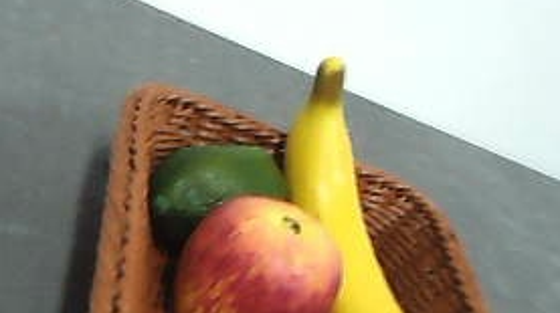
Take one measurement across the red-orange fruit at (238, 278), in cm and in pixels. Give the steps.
True span ≈ 7.5 cm
Edges: (173, 304), (335, 241)
Span in the image = √((335 - 173)² + (304 - 241)²) = 174 px
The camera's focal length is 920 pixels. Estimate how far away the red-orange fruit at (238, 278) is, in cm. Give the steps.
Depth = focal length × true span / span in the image = 920 × 7.5 / 174 = 39.7 cm
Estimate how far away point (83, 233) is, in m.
0.46
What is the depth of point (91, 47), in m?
0.64
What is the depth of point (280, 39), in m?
0.77
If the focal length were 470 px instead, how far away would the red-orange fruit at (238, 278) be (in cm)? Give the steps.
Depth = focal length × true span / span in the image = 470 × 7.5 / 174 = 20.3 cm
